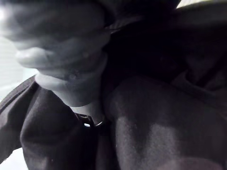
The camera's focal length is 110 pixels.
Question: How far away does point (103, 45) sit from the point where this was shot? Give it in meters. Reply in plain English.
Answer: The distance between the lens and point (103, 45) is 0.062m.

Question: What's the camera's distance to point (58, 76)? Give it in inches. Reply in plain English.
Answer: Point (58, 76) has a depth from the camera of 2.5in.

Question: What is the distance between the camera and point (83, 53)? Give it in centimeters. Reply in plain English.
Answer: Point (83, 53) has a depth from the camera of 5.9cm.

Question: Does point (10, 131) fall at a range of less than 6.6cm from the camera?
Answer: nope

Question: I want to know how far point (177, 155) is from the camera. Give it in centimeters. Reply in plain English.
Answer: Looking through the camera, point (177, 155) is about 6.4cm away.

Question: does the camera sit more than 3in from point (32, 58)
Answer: nope

